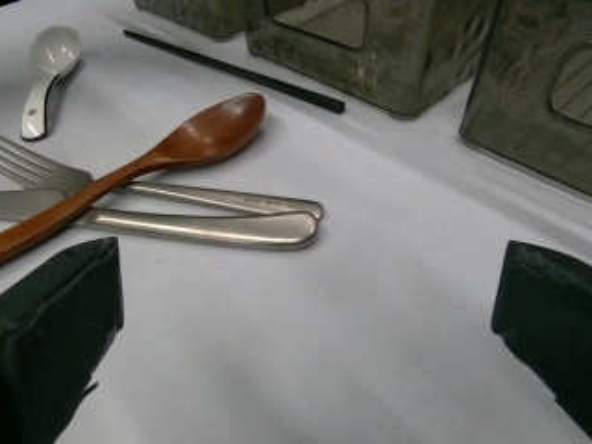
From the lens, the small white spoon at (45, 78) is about twenty-eight centimetres away.
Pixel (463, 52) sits twenty-three centimetres from the camera.
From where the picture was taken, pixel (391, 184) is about twenty centimetres away.
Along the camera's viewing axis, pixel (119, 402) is fourteen centimetres out.
